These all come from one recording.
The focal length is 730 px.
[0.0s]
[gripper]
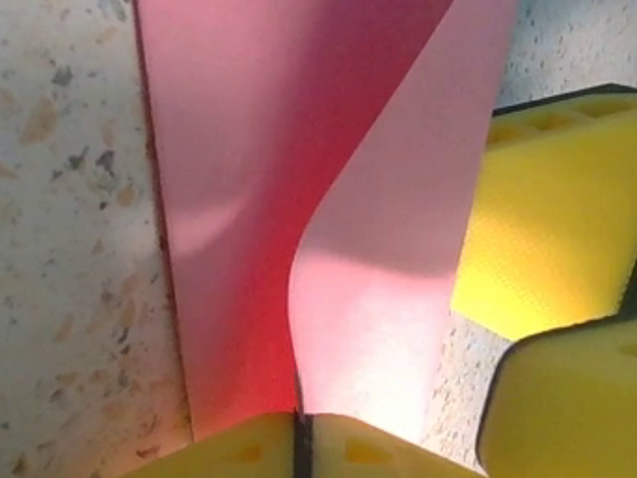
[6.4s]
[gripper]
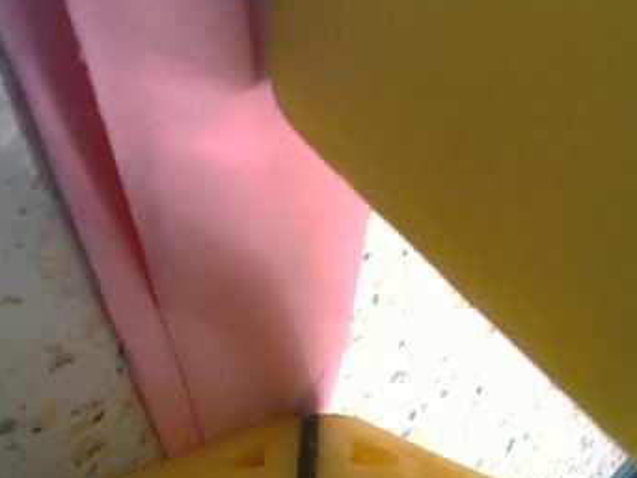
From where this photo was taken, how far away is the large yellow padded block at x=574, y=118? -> 3.5 cm
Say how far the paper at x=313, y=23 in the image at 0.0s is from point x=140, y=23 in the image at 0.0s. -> 2.9 cm
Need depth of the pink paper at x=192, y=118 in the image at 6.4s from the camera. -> 6.1 cm
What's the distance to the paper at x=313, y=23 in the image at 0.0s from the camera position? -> 9.4 cm
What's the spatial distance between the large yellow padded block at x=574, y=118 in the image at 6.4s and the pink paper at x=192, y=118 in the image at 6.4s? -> 3.5 cm
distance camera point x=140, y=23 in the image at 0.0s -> 7.1 cm
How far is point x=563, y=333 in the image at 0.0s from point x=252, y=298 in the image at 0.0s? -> 4.3 cm
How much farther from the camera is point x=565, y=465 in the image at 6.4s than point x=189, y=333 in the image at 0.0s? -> 11.5 cm
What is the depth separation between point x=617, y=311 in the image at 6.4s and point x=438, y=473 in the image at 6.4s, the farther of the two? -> 3.7 cm
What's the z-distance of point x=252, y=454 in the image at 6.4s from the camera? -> 8.0 cm
